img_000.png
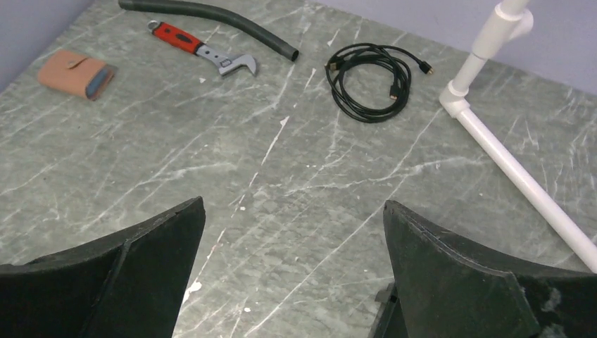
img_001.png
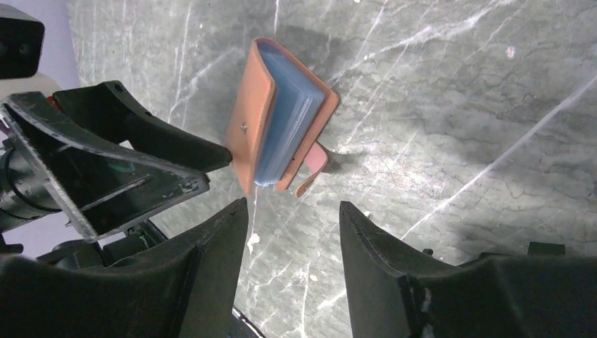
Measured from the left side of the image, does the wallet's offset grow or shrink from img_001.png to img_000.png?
shrink
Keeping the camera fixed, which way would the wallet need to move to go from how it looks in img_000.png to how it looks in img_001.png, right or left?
right
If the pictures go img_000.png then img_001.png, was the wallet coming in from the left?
yes
